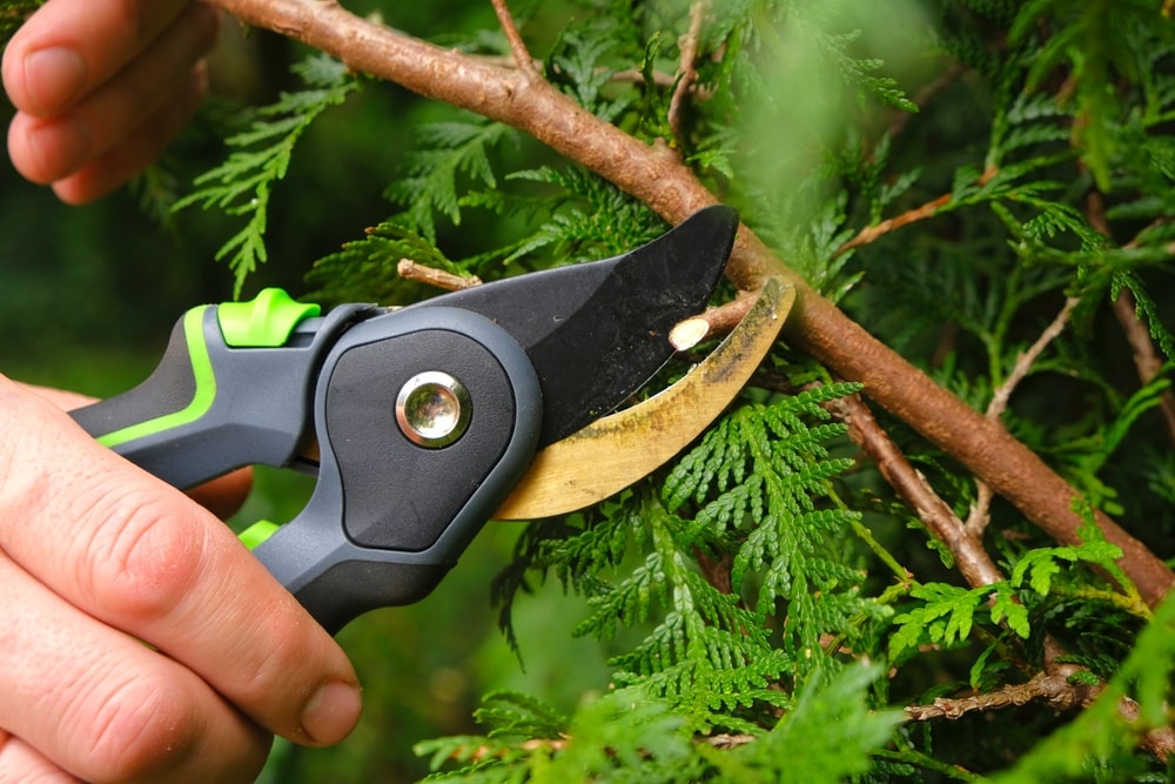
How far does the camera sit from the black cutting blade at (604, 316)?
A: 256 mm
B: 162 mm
A
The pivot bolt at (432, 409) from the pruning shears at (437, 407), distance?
1 mm
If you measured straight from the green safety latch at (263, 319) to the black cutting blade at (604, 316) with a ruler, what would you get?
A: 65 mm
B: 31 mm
A
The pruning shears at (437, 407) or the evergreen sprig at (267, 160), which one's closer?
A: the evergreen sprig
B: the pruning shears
B
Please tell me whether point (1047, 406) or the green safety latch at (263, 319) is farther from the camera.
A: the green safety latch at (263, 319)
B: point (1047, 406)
B
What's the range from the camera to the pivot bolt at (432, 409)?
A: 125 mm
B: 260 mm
B
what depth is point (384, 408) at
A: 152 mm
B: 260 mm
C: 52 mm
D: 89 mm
B
